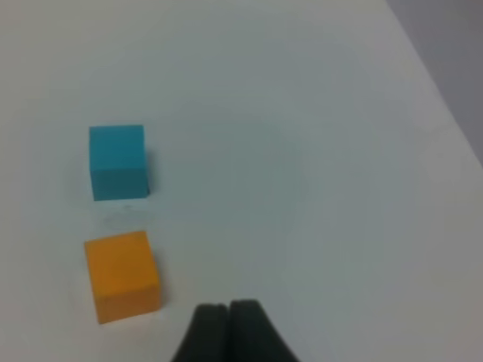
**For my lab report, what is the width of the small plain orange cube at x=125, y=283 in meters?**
About 0.040 metres

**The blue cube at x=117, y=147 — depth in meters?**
About 0.421 metres

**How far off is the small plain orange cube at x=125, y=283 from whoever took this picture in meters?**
About 0.353 metres

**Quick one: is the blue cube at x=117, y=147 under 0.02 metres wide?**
No

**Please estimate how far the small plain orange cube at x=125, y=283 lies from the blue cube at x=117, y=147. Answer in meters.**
About 0.112 metres

